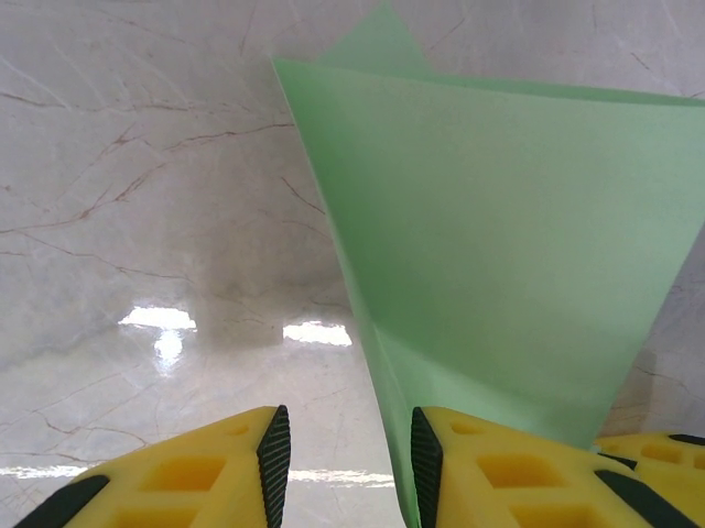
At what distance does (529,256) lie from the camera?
0.115 meters

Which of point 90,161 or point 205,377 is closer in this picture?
point 90,161

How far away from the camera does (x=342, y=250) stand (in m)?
0.107

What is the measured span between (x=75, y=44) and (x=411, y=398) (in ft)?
0.381

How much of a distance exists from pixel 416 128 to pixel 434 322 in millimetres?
51

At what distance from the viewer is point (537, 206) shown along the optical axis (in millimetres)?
110

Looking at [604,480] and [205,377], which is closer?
[604,480]

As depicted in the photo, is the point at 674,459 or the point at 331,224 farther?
the point at 674,459

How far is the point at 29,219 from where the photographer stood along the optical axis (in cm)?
9.3

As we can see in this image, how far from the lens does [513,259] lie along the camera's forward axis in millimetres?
115

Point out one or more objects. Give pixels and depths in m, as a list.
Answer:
- paper plane (496, 242): 0.112 m

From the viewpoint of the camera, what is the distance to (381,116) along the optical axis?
96mm

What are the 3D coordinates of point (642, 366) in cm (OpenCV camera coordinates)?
(9.5, 3.3, 13.7)

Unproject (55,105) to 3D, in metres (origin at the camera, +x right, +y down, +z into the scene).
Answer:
(-0.059, -0.032, 0.086)

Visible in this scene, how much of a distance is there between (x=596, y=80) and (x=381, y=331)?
0.081 metres

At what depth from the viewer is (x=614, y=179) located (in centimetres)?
11.1

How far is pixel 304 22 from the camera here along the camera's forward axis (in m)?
0.088

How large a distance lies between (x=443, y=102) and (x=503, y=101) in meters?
0.015
